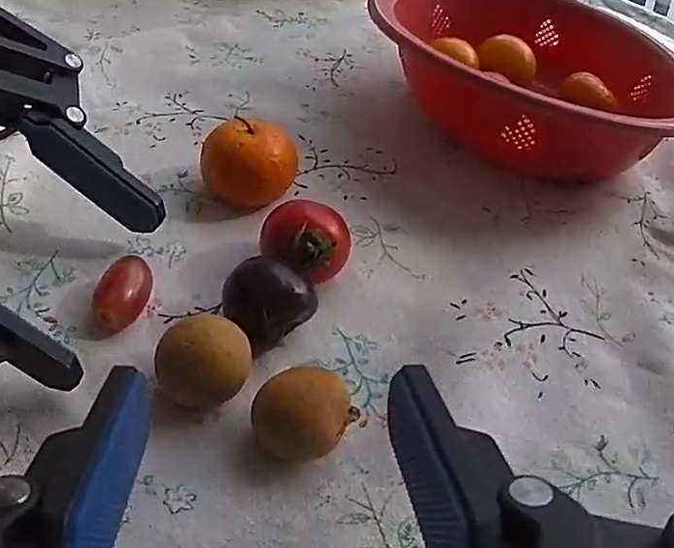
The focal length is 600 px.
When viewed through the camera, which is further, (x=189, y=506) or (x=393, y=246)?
(x=393, y=246)

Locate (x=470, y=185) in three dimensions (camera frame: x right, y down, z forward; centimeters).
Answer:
(6.4, -4.1, 27.5)

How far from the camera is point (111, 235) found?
21.8 cm

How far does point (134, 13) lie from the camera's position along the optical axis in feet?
1.24

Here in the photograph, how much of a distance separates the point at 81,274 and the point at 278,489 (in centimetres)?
10.8

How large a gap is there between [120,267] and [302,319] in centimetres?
6.3

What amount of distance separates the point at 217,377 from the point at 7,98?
109 mm

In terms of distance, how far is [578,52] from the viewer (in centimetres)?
35.7

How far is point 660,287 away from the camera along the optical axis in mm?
239

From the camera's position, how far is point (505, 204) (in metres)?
0.27

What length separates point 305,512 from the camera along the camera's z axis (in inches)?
5.96

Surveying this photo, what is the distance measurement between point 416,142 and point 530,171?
0.06 m

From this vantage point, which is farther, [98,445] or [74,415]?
[74,415]

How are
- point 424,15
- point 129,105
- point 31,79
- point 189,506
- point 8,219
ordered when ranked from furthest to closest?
point 424,15 > point 129,105 > point 8,219 > point 31,79 > point 189,506

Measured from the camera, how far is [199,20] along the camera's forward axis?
37.8 centimetres

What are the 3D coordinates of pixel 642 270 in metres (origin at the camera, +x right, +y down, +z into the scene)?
(0.140, 0.001, 0.245)

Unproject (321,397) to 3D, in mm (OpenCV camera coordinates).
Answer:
(-4, 33, 157)

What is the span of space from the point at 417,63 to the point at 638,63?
0.559 ft

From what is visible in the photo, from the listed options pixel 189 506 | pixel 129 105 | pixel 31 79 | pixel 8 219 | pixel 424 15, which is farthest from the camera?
pixel 424 15

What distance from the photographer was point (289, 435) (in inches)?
6.05

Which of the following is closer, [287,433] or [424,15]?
[287,433]

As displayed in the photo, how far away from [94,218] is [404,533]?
0.543 ft

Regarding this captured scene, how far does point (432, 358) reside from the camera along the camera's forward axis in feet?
0.64
